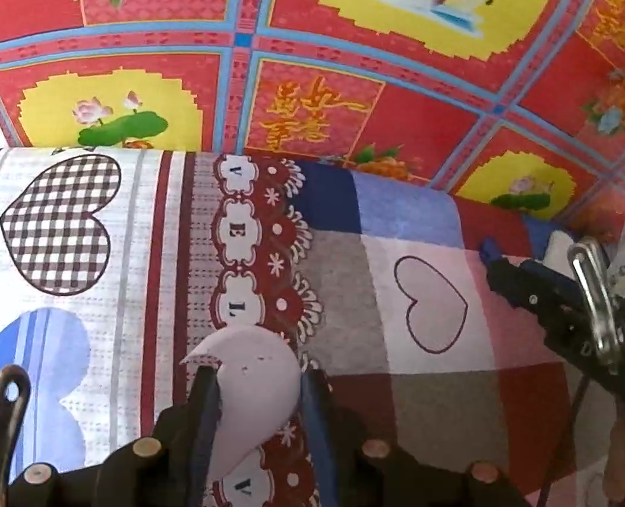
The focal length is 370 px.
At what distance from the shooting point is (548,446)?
0.17 m

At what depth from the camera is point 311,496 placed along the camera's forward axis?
0.416ft

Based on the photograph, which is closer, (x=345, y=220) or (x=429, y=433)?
(x=429, y=433)

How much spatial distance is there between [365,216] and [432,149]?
66 mm

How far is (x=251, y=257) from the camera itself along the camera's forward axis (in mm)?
173

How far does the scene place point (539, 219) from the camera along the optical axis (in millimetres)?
272

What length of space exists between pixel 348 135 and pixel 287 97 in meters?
0.04

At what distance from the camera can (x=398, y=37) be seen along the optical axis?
0.15m

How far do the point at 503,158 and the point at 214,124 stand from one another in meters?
0.19

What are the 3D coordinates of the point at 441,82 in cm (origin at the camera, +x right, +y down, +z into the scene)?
(7.1, -9.1, 17.2)

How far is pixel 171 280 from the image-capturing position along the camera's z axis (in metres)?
0.16

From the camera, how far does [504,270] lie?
0.19 meters

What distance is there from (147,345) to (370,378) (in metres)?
0.10

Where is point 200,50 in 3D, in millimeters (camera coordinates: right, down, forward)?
(-48, -97, 147)

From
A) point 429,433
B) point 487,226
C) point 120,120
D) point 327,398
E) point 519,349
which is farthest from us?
point 487,226

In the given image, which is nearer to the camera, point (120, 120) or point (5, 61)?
point (5, 61)

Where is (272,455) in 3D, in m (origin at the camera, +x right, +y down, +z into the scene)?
(-0.014, 0.082, 0.132)

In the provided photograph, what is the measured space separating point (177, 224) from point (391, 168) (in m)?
0.14

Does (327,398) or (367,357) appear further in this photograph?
(367,357)

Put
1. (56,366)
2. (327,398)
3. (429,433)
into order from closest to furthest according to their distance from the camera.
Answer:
1. (327,398)
2. (56,366)
3. (429,433)

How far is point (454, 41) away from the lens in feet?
0.48

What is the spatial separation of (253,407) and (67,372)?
84 millimetres

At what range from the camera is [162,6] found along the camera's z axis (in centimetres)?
12.1
